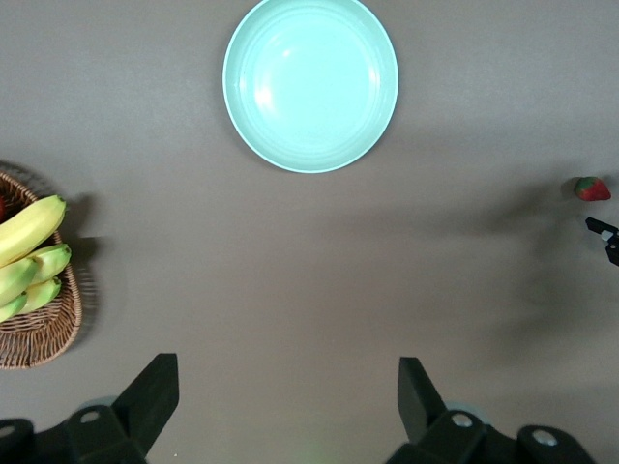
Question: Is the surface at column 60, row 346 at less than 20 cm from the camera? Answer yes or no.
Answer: No.

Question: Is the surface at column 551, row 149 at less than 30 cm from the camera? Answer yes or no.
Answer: No.

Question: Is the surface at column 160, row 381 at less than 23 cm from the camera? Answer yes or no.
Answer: Yes.

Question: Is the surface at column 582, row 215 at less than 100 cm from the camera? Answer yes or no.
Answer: Yes.

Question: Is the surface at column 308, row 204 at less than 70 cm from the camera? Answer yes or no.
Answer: Yes.

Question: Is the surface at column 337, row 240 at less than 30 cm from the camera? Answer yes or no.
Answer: No.

